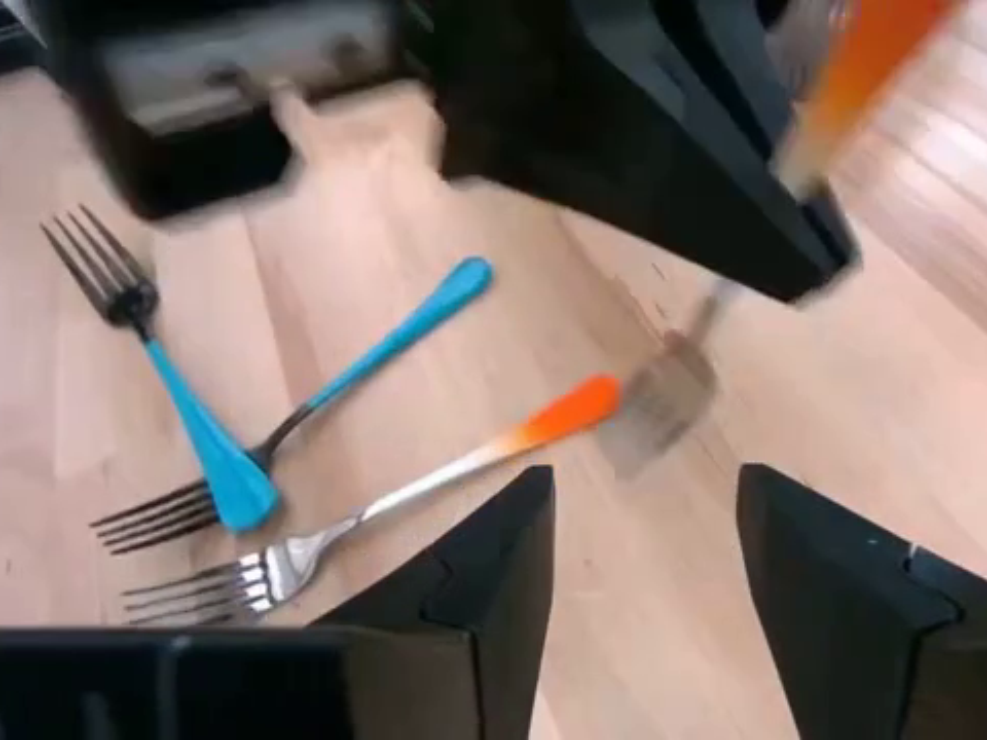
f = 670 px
Horizontally in the frame, is the orange-handled fork located at [239, 588] to the right or left of the hand?
left
Can you say whether the gripper must move left to come in line with the blue handle located at [239, 484], which is not moving?
yes
i'm wondering: would 10 centimetres forward take the fingertips past the orange-handled fork located at [239, 588]?
yes
